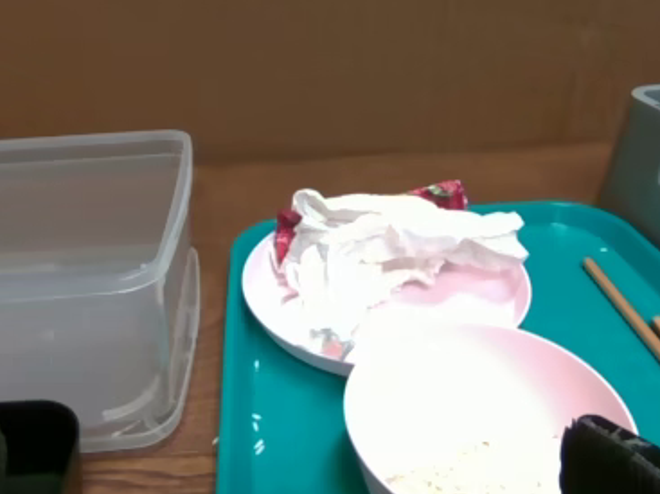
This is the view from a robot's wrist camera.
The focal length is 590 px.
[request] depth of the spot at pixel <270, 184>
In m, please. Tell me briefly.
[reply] Seen from the camera, the spot at pixel <270, 184> lies at a depth of 0.567 m.
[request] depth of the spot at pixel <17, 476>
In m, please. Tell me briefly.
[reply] Seen from the camera, the spot at pixel <17, 476> lies at a depth of 0.274 m.
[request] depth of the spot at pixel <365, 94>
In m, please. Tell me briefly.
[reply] Seen from the camera, the spot at pixel <365, 94> lies at a depth of 0.596 m.
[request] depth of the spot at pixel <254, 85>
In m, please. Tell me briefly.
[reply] Seen from the camera, the spot at pixel <254, 85> lies at a depth of 0.582 m.
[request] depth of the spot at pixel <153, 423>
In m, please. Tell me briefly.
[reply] Seen from the camera, the spot at pixel <153, 423> lies at a depth of 0.300 m.
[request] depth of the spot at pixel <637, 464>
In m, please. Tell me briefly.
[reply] Seen from the camera, the spot at pixel <637, 464> lies at a depth of 0.080 m.
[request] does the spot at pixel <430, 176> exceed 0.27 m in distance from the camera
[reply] Yes
